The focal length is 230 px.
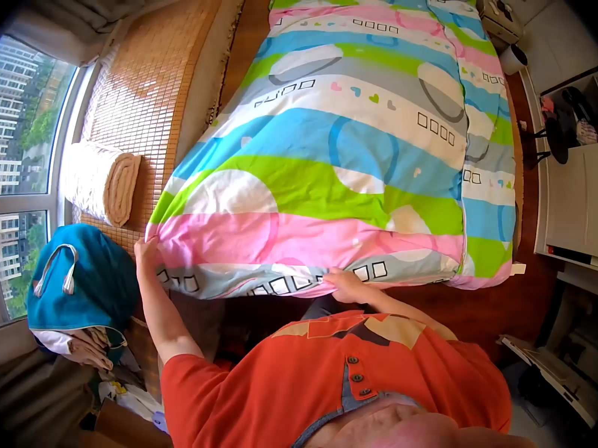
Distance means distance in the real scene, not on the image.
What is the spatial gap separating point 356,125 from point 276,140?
0.217m

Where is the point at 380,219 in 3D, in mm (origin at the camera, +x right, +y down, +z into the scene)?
(232, -15, 630)

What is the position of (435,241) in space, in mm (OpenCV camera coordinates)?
(463, 54, 682)

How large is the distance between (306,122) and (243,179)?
0.722 ft

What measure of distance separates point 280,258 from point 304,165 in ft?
0.864

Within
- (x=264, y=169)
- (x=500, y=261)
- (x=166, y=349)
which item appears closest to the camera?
(x=166, y=349)

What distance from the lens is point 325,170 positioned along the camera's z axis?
1.965 ft

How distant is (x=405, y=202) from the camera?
67.3 centimetres

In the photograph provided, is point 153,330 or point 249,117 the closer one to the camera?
point 153,330

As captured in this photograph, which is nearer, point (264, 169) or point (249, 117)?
point (264, 169)

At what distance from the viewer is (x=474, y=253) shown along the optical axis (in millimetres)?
661

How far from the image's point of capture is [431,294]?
1.883 metres

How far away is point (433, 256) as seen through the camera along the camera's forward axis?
0.651m

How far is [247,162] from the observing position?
566 mm

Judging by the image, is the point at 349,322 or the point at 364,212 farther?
the point at 364,212

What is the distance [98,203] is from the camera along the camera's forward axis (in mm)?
531

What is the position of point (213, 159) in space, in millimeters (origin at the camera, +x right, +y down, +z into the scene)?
(-245, -187, 612)

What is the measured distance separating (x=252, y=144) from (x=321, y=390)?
0.558 m

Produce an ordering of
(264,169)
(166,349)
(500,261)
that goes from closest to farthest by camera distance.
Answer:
1. (166,349)
2. (264,169)
3. (500,261)

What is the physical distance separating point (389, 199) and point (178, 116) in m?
0.695

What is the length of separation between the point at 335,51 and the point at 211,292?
92.9 centimetres

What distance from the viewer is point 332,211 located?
2.059 feet

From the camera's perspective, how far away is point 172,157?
1.979ft
